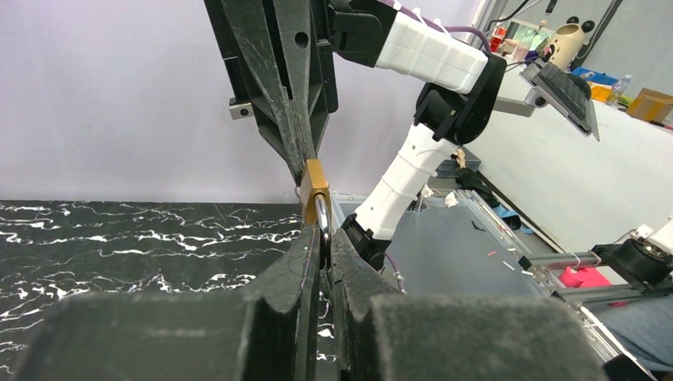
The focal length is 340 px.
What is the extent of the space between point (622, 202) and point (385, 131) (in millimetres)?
1887

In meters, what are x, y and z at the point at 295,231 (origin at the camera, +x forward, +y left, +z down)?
(0.758, 0.076, 0.083)

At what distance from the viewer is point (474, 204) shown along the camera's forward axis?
3.389 feet

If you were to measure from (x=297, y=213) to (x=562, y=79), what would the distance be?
2.208 ft

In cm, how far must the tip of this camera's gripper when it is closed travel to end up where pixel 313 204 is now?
2.0

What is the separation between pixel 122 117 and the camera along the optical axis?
2.103 ft

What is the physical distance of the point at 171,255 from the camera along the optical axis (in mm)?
630

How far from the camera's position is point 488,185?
2.803 m

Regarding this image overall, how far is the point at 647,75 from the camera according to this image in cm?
204.9

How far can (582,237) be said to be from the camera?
2.125m

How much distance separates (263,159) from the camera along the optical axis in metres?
0.772

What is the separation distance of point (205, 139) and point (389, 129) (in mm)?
419

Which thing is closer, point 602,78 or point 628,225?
point 628,225

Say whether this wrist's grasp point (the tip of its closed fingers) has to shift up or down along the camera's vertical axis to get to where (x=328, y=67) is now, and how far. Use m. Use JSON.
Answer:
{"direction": "up", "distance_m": 0.105}

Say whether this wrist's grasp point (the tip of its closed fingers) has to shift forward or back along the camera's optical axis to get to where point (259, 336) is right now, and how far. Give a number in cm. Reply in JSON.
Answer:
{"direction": "back", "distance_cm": 11.0}

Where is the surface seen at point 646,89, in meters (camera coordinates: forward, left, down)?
(1.857, -1.732, -0.572)

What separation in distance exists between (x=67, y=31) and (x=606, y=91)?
8.566 ft

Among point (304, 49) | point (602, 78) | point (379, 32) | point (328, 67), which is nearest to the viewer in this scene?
point (304, 49)

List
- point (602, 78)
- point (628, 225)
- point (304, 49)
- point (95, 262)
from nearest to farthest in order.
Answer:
point (304, 49) < point (95, 262) < point (628, 225) < point (602, 78)

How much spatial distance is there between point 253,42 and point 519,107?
2.704 ft

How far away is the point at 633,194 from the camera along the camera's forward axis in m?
1.872

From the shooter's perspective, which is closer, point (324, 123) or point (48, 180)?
point (324, 123)

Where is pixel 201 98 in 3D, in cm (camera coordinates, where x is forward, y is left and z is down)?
(65.8, 24.7, -18.3)

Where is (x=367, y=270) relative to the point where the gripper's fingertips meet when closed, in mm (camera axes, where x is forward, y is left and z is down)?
(-53, -13, 4)

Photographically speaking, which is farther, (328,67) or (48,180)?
(48,180)

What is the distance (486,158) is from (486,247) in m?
2.206

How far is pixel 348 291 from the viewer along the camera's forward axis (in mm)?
80
